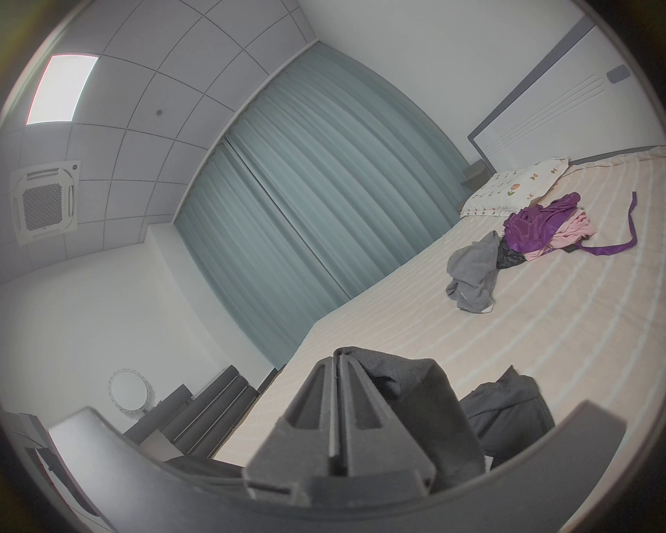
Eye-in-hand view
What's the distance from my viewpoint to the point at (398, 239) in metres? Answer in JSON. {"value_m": 1.56}
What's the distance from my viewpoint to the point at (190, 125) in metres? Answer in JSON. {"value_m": 1.32}
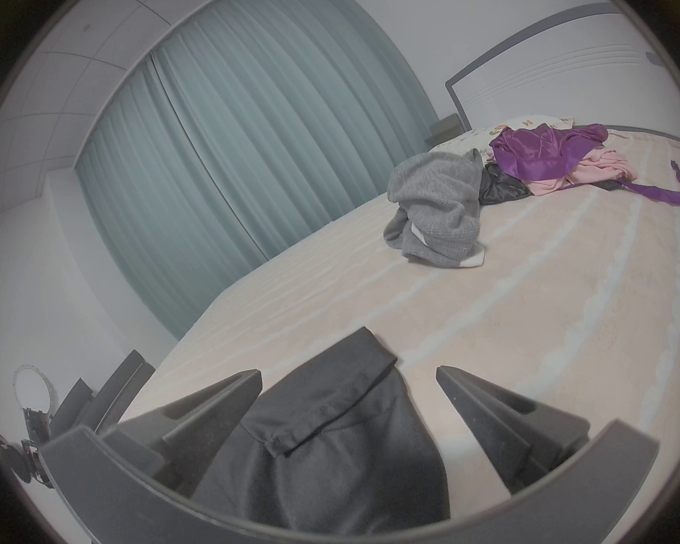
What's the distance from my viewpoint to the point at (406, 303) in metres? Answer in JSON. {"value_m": 0.20}
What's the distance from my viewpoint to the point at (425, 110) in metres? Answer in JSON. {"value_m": 1.13}
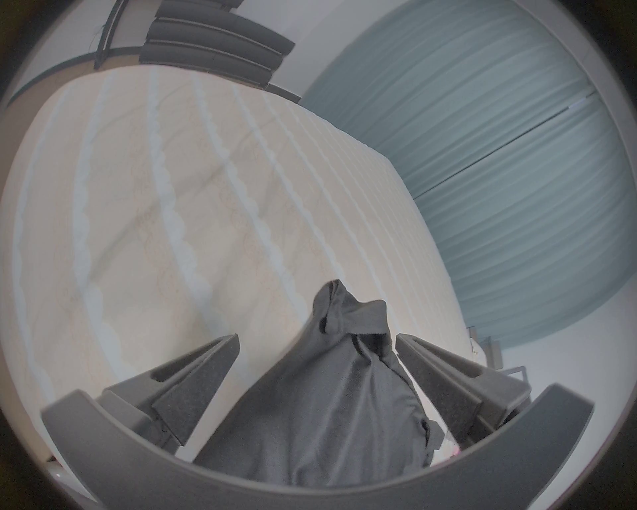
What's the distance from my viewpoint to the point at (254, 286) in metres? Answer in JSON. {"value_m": 0.14}
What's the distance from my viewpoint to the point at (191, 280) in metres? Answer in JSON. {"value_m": 0.11}
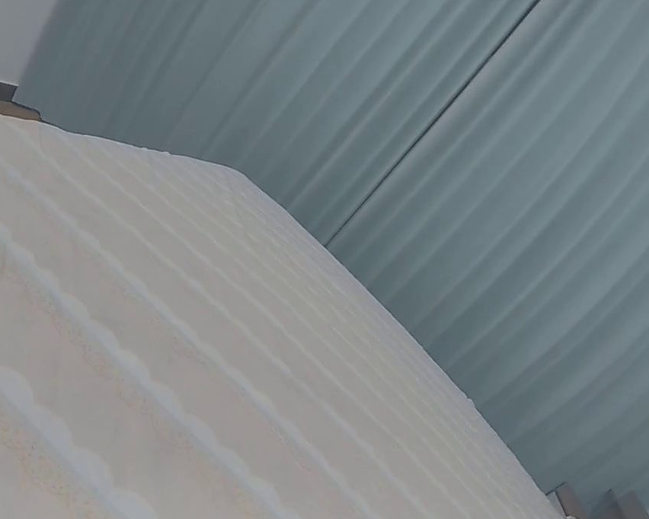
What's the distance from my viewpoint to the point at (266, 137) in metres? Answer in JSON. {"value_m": 1.39}
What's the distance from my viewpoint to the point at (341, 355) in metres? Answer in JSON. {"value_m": 0.52}
